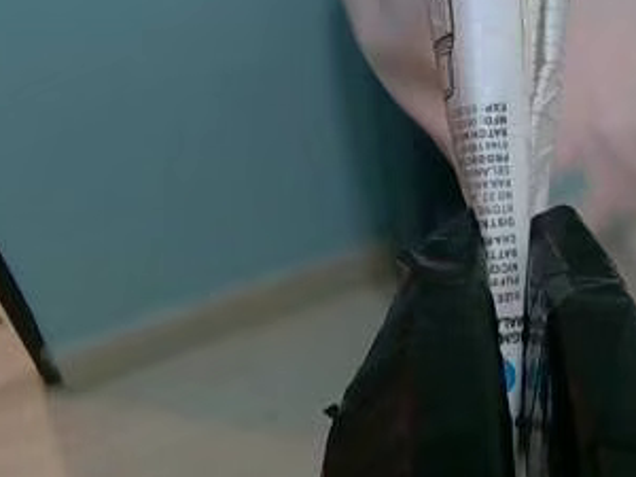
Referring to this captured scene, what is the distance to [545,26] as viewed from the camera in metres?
0.09

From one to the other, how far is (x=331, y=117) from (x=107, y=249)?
0.28 meters

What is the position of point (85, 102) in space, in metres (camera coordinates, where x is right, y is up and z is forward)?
(-0.225, 0.135, 0.863)

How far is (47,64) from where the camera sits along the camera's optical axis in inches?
32.90

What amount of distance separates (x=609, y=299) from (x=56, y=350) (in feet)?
3.32

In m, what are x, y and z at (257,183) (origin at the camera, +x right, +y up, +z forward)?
(-0.065, 0.063, 0.968)

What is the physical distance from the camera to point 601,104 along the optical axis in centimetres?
50.8

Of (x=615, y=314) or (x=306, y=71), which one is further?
(x=306, y=71)

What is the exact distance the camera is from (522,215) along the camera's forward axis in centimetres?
8.8

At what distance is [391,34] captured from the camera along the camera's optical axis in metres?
0.63

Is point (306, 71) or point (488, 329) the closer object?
point (488, 329)

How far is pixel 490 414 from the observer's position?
68 millimetres

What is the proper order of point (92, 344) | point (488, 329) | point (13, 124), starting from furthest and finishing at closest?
1. point (92, 344)
2. point (13, 124)
3. point (488, 329)

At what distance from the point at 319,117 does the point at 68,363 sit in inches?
16.10

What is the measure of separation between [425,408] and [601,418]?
0.01 m

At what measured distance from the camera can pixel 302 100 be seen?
36.16 inches

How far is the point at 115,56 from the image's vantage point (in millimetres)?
844

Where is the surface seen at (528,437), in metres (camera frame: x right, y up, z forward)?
(0.020, -0.019, 0.081)

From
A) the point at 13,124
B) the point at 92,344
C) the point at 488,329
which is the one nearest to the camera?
the point at 488,329

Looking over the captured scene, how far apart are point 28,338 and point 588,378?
3.306 ft

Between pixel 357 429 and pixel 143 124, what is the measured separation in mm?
845

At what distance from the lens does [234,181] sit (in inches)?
37.71

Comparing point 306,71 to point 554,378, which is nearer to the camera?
point 554,378
